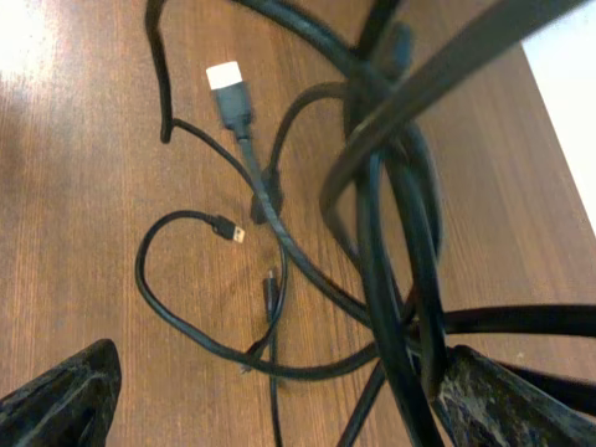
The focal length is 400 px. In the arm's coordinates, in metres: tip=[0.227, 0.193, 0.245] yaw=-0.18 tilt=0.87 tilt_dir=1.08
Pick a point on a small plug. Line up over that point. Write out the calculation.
Small plug: pixel (229, 230)
Going straight down, the gripper lands at: (174, 380)
Error right in the image: about 0.035 m
Error up in the image: about 0.130 m
Image right, in the arm's axes = (cos(yaw), sin(yaw)) = (cos(-0.18), sin(-0.18)) = (0.984, -0.179)
Image up, in the arm's axes = (-sin(yaw), cos(yaw)) = (0.179, 0.984)
Move = error right * image right + error up * image up = 0.035 * (0.984, -0.179) + 0.130 * (0.179, 0.984) = (0.058, 0.122) m
New position = tip + move = (0.227, 0.193) + (0.058, 0.122) = (0.285, 0.315) m
Distance to move = sqrt(0.058^2 + 0.122^2) = 0.135 m
Already lined up (within 0.02 m)? 0.135 >= 0.02, so no
